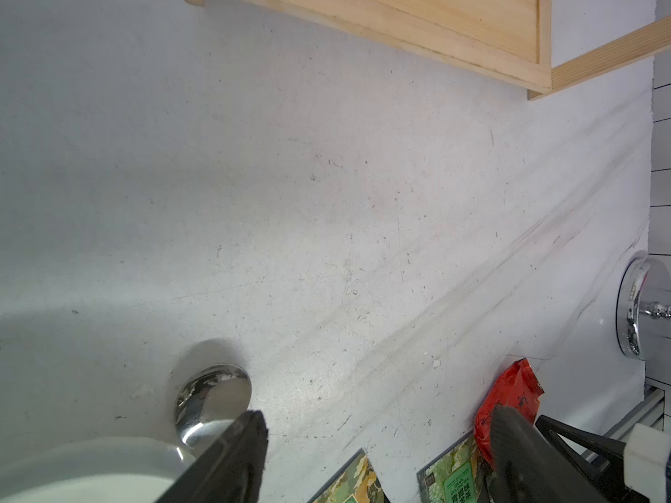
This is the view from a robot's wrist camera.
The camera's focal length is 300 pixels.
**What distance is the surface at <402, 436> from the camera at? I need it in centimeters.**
24.2 cm or so.

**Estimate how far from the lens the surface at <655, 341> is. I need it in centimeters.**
Around 41.1 cm.

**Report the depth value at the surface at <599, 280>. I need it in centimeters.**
Its depth is about 37.2 cm.

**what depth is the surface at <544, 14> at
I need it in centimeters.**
I'd estimate 25.3 cm.

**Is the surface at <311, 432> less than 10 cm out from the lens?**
Nope

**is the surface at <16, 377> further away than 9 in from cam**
Nope

